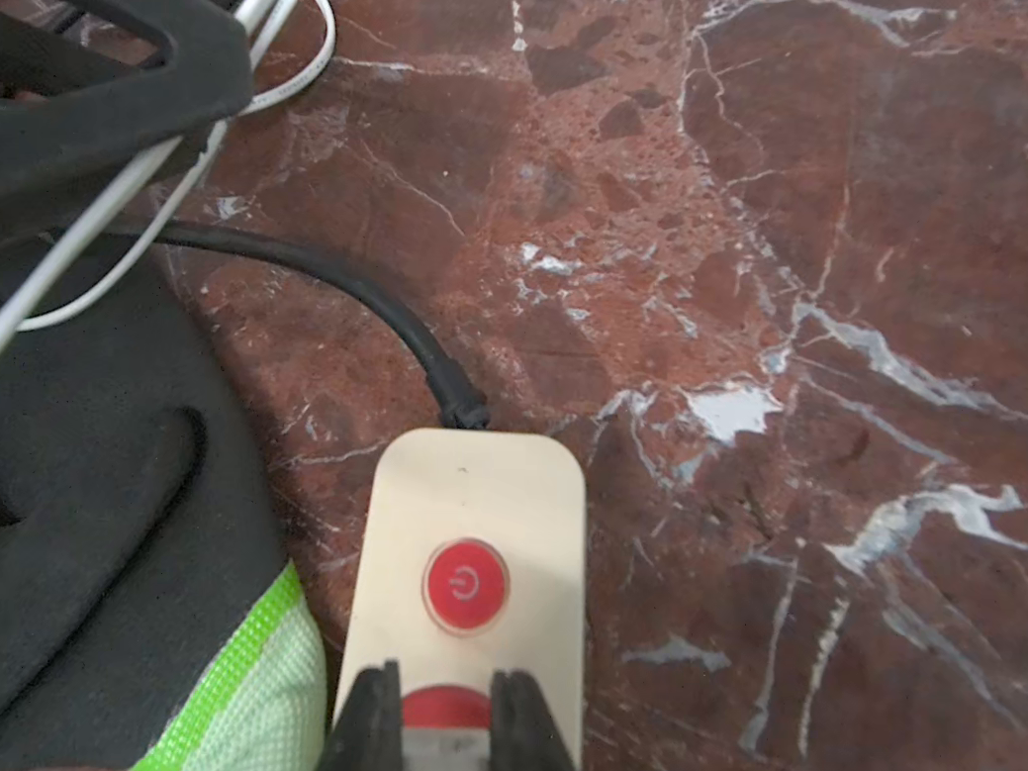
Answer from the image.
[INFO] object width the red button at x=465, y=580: 16 millimeters
